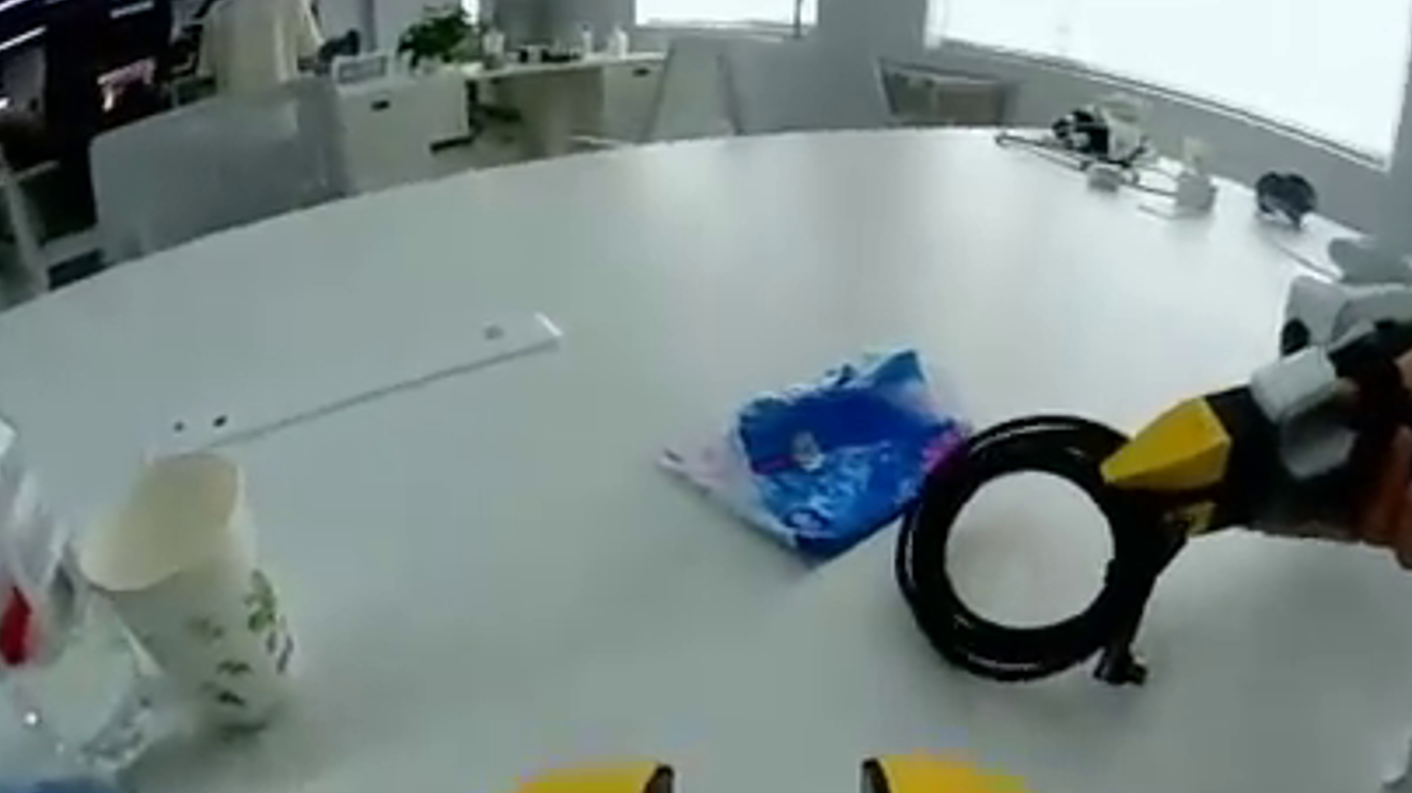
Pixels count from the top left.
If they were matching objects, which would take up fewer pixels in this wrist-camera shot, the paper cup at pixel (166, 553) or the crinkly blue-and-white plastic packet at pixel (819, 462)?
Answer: the crinkly blue-and-white plastic packet
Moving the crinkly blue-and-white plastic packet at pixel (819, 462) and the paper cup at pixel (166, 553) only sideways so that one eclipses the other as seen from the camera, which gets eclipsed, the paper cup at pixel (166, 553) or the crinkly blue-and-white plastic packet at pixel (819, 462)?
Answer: the crinkly blue-and-white plastic packet
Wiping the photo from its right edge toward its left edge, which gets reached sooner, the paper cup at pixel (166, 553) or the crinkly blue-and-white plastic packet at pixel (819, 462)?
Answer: the crinkly blue-and-white plastic packet
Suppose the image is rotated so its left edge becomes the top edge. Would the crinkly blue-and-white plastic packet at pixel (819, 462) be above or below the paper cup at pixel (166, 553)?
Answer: below
